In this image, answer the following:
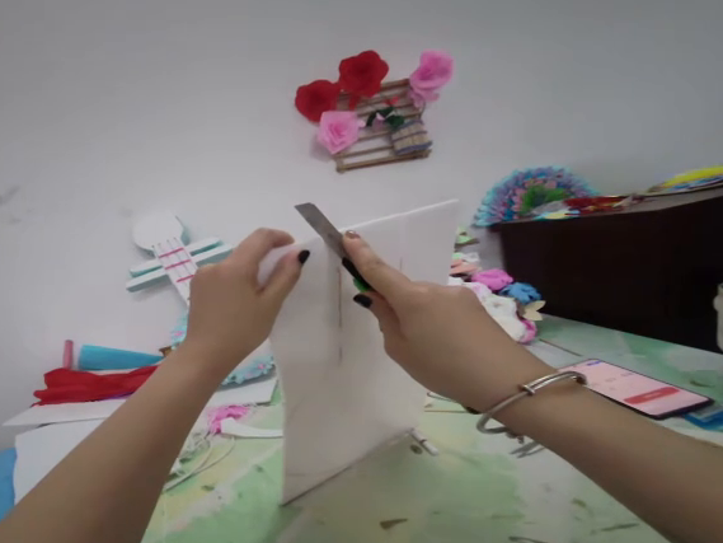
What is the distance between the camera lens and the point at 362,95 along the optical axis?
99.7 centimetres

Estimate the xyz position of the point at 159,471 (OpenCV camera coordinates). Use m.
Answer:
(-0.106, 0.144, 0.178)

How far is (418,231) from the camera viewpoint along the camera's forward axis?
37.9cm

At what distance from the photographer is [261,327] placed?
0.804 feet

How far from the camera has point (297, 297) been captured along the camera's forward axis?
30.4 centimetres

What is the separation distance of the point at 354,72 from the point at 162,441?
1.030 meters

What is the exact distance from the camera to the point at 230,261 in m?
0.240

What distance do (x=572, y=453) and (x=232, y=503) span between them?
422mm

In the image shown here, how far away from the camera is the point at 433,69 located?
1.012m

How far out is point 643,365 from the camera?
0.704 meters

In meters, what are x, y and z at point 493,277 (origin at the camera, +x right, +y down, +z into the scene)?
(0.272, 0.030, 0.995)

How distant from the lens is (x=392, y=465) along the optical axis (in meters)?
0.480

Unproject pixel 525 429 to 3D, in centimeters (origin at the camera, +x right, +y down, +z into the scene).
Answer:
(7.5, 10.0, 20.2)

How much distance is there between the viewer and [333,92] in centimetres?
98.1

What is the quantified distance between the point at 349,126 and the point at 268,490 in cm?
94.5
